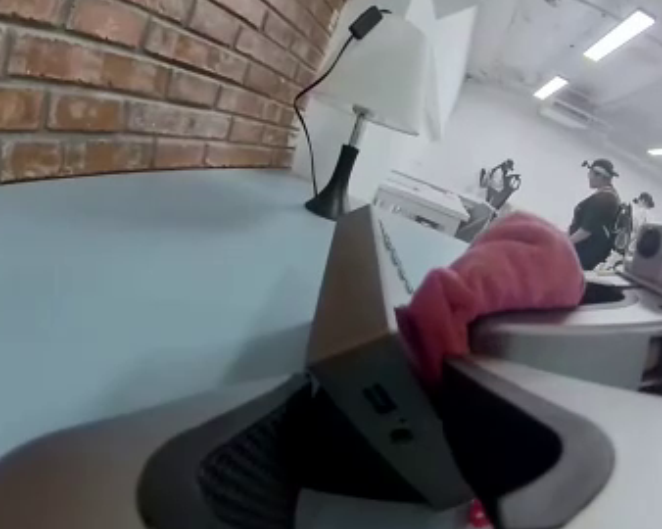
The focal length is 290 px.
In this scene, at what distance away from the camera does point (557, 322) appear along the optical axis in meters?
0.095

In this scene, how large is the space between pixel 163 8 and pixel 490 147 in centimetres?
507.1

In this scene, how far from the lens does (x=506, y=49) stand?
3234 mm

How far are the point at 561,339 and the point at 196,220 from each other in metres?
0.371

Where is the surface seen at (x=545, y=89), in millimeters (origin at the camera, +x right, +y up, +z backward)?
(3370, 2712, -3413)

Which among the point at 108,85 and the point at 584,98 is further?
the point at 584,98

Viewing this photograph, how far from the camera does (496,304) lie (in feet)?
0.359

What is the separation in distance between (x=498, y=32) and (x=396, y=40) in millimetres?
4334

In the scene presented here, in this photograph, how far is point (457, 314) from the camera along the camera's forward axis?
0.112 metres

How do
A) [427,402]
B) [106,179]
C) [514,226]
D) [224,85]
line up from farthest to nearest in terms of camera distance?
[224,85] → [106,179] → [514,226] → [427,402]

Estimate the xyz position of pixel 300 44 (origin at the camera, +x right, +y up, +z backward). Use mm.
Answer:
(-88, 536, -605)

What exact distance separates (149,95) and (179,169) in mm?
149

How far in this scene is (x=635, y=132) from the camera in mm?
3096

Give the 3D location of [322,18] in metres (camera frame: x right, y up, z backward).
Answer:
(-0.040, 0.637, -0.615)

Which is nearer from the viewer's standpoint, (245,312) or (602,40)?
(245,312)

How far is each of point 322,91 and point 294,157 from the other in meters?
0.462

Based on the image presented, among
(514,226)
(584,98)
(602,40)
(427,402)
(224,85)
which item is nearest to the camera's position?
(427,402)

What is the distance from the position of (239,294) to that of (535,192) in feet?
17.547

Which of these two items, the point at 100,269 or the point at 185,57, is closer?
the point at 100,269

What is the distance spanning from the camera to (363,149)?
79.8 centimetres

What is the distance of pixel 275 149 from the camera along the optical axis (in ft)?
2.447

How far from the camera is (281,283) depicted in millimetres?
292

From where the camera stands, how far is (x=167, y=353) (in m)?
0.179
